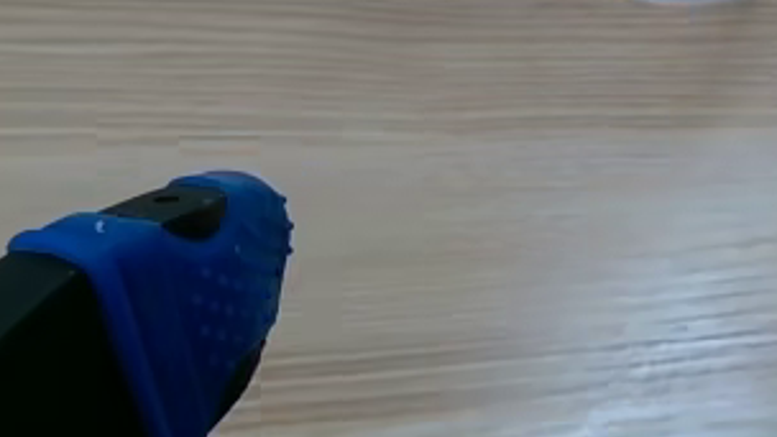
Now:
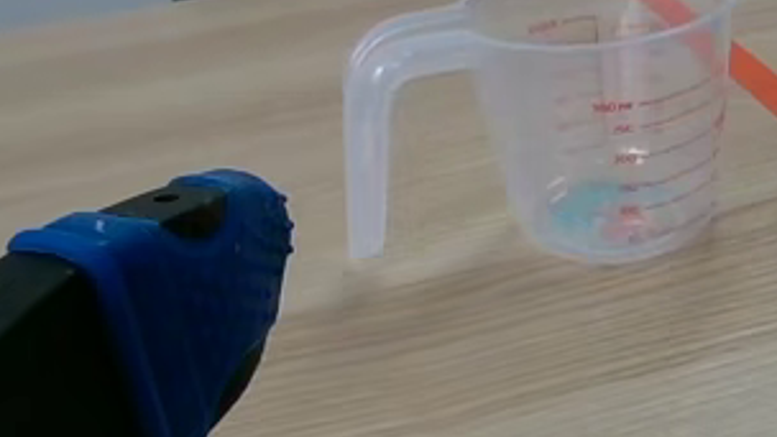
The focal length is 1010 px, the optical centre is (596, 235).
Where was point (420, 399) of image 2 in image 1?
[432, 95]
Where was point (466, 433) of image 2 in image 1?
[475, 141]
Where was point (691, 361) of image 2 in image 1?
[707, 126]
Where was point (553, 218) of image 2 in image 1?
out of view
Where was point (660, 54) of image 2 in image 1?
out of view
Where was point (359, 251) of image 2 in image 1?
out of view
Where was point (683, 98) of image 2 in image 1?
out of view
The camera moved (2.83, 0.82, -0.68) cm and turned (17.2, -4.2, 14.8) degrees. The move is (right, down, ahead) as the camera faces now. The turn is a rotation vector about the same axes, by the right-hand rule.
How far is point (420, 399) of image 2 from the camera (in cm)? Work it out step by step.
In image 1: (432, 95)
Lens distortion: small
Corrected for the turn = (432, 95) rotated by (-17.2, 4.2, -14.8) degrees = (515, 434)
Disparity in x = 515 - 420 = 95 px
Pixels from centre = 515 - 596 = -81 px
Depth = (focal length * move right - pixels from centre * move ahead) / disparity = (1010 * 2.83 - (-81) * (-0.68)) / 95 = (2858.3 - 55.08) / 95 = 2803.22 / 95 = 29.5 cm
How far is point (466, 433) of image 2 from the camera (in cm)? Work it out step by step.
In image 1: (475, 141)
Lens distortion: small
Corrected for the turn = (475, 141) rotated by (-17.2, 4.2, -14.8) degrees = (567, 469)
Disparity in x = 567 - 466 = 101 px
Pixels from centre = 567 - 596 = -29 px
Depth = (focal length * move right - pixels from centre * move ahead) / disparity = (1010 * 2.83 - (-29) * (-0.68)) / 101 = (2858.3 - 19.72) / 101 = 2838.58 / 101 = 28.1 cm
